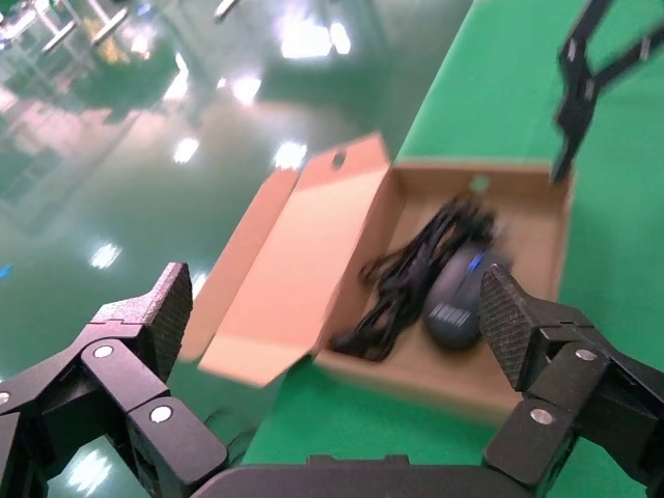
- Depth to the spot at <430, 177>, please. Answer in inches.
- Looks like 19.9 inches.
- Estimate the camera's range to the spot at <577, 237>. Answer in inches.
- That's 17.0 inches.
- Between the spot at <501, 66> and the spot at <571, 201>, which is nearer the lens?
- The spot at <571, 201> is nearer.
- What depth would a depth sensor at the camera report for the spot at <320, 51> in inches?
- It's 90.5 inches away.
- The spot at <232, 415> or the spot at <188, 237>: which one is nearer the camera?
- The spot at <232, 415> is in front.
